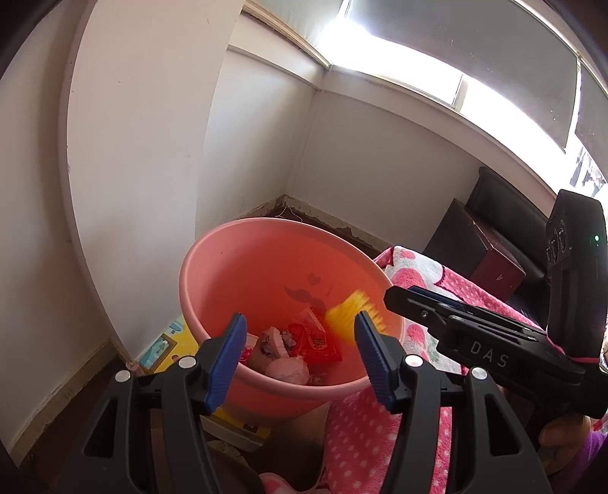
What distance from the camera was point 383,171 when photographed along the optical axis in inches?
48.04

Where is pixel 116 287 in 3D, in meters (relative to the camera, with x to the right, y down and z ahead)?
(-0.345, 0.054, 0.333)

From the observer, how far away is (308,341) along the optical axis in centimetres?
34.9

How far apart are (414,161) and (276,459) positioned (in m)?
1.42

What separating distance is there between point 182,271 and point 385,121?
128.9 centimetres

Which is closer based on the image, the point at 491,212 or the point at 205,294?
the point at 205,294

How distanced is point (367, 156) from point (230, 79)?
87.6 cm

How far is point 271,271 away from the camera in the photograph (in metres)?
0.34

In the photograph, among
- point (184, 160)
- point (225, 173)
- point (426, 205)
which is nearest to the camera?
point (184, 160)

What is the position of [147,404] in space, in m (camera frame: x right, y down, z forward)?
(-0.057, 0.053, 0.059)

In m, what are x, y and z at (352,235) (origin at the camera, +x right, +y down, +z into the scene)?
(0.318, -0.148, 1.480)

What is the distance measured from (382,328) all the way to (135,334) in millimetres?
521

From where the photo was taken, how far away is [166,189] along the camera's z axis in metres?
0.36

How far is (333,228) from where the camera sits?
1.50 m

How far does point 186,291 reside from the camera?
0.16m

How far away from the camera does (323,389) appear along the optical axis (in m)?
0.14

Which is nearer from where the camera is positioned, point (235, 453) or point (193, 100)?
point (193, 100)

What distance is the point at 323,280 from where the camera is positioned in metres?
0.34

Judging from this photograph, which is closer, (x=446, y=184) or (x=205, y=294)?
(x=205, y=294)

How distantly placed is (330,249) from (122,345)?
1.642ft

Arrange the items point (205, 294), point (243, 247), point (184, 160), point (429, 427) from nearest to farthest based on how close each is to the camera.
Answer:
1. point (429, 427)
2. point (205, 294)
3. point (243, 247)
4. point (184, 160)

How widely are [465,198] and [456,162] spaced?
0.702 ft

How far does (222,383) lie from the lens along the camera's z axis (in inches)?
3.06
